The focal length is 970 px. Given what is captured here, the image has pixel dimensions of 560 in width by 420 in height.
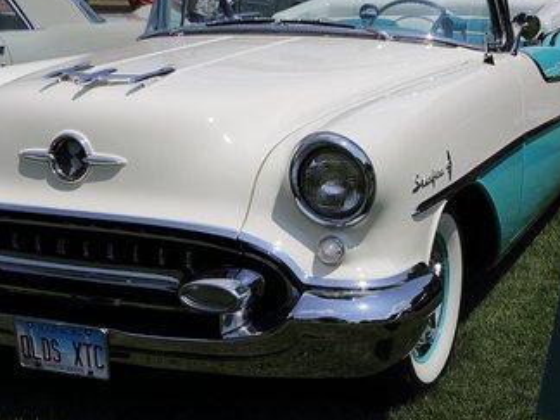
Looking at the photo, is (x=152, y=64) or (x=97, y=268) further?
(x=152, y=64)

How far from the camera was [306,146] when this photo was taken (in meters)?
2.61

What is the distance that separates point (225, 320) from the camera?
263 cm

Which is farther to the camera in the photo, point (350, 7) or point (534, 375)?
point (350, 7)

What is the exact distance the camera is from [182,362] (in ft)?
8.89

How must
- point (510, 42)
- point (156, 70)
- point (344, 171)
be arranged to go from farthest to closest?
point (510, 42), point (156, 70), point (344, 171)

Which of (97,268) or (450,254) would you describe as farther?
(450,254)

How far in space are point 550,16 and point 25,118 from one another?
3526 mm

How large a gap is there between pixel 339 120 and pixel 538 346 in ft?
4.79

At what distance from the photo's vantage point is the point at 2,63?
6.44 meters

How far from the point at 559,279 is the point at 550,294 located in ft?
0.83

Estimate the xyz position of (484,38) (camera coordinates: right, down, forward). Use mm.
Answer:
(816, -680, 3913)

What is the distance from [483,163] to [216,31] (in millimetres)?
1390

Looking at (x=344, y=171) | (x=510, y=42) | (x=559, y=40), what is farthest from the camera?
(x=559, y=40)

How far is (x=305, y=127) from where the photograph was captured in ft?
9.21

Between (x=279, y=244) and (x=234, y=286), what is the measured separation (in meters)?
0.17

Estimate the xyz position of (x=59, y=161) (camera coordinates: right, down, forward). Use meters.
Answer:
(-0.64, -0.14, 2.84)

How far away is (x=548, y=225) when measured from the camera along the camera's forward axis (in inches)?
211

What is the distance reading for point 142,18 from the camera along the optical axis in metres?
7.55

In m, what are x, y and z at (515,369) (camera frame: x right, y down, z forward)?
(0.85, 0.57, 3.48)

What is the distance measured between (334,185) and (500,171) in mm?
1095

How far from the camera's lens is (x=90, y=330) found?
2.74 meters

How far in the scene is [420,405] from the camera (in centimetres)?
319
